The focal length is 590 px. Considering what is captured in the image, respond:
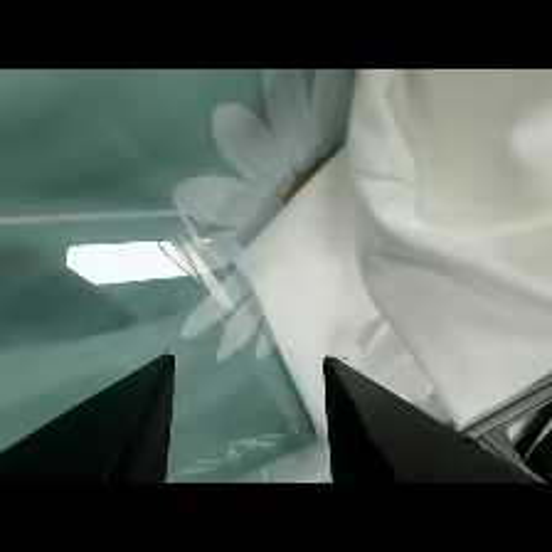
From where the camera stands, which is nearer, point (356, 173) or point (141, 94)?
point (141, 94)

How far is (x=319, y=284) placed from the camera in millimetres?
231

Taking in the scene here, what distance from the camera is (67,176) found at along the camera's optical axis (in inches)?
5.45

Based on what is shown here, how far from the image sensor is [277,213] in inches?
7.62

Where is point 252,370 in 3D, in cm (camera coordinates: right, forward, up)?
(-0.2, 23.4, -3.4)

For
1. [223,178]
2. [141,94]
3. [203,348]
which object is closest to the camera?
[141,94]

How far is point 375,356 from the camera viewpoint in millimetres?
289

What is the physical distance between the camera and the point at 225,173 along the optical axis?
16.9 centimetres

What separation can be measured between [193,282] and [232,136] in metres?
0.047

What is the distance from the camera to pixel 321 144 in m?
0.189

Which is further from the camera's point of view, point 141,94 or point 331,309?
point 331,309

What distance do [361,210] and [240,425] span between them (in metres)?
0.102

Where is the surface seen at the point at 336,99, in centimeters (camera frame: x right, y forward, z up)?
(2.4, 18.3, 5.7)

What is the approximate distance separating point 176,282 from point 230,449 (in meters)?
0.105

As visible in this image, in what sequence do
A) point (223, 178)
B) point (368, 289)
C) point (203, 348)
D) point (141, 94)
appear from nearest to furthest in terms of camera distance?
point (141, 94), point (223, 178), point (203, 348), point (368, 289)

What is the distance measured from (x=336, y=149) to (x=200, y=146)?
0.056m

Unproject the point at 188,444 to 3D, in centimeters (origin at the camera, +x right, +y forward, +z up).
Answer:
(-2.7, 23.3, -6.3)

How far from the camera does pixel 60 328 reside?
0.163 metres

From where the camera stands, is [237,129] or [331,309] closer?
[237,129]

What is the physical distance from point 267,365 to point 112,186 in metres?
0.115

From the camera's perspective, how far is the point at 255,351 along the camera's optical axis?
0.746ft

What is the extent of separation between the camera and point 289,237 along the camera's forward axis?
0.204m

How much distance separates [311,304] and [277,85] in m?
0.096
